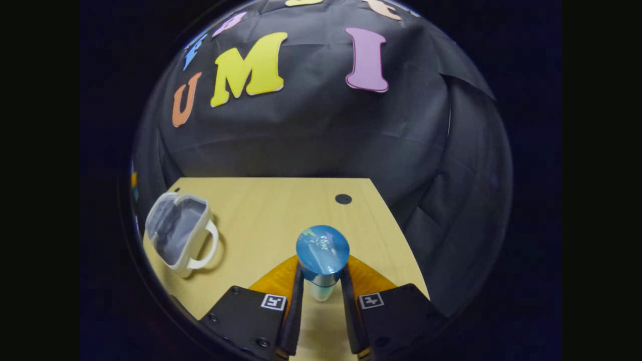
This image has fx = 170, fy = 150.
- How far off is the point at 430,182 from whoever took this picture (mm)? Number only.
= 717
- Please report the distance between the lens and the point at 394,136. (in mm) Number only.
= 571
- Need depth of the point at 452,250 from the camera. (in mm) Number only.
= 621
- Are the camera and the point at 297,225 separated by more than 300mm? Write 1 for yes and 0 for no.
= 1
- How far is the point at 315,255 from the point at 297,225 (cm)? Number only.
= 32.3
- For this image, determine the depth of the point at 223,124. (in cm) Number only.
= 52.4
